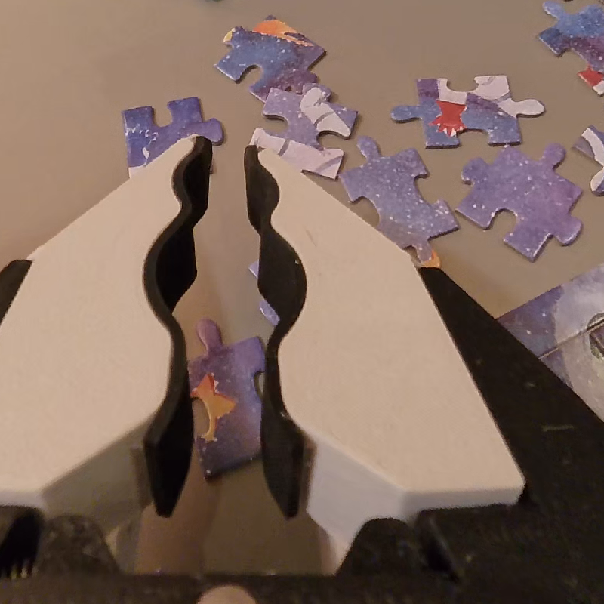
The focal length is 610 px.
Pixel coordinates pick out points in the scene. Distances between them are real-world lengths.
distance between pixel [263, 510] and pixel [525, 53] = 17 cm
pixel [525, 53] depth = 21 cm
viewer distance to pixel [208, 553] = 17 cm
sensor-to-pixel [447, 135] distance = 20 cm
